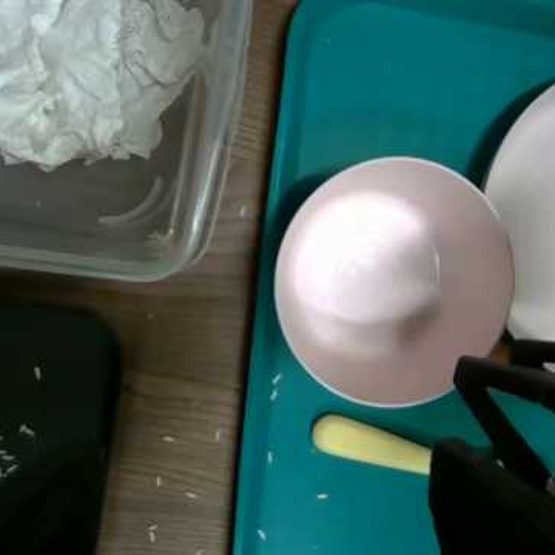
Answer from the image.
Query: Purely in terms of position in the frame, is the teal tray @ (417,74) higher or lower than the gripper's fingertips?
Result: The teal tray @ (417,74) is higher in the frame.
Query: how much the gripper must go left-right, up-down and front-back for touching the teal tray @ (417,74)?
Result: 0.083 meters right, 0.052 meters up and 0.233 meters forward in the gripper frame.
